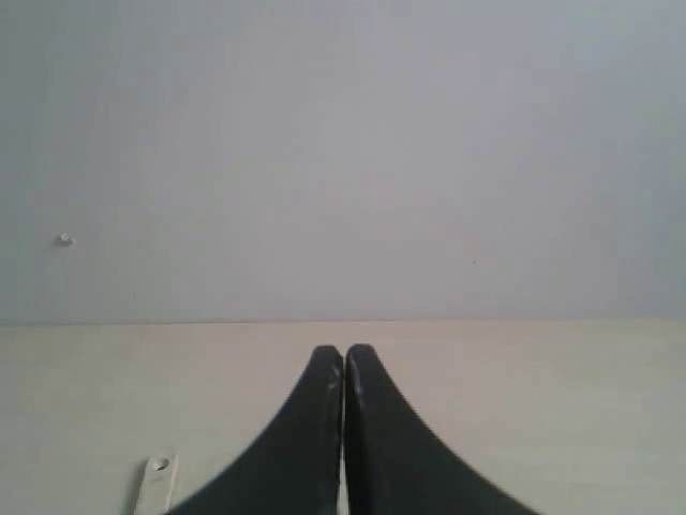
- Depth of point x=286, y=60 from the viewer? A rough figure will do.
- Approximately 61 centimeters.
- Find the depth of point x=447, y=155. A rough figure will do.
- Approximately 63 centimeters.
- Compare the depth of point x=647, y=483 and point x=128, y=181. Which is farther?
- Point x=128, y=181.
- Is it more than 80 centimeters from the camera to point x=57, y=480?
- Nope.
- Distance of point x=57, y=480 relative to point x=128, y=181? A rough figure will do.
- Approximately 36 centimeters.
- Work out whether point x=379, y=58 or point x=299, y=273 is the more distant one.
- Point x=299, y=273.
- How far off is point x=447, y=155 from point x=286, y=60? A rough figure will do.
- Approximately 22 centimeters.
